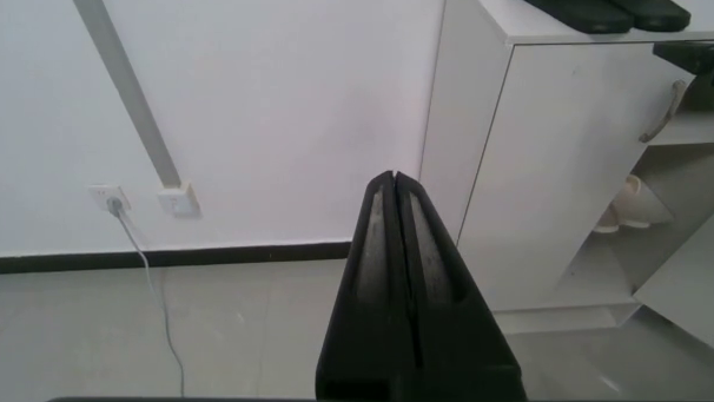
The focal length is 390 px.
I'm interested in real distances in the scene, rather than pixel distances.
For the log: distance between the spot at column 597, row 290 and the spot at column 338, row 59?
Answer: 28.8 in
Give me the depth of the spot at column 628, row 134.
Answer: 18.6 in
Say whether the spot at column 338, row 59 is located less than 50 in from the camera that shot this. Return a boolean.
Answer: true
Could you estimate how far the spot at column 597, row 290 is from the camera?
Answer: 32.4 in
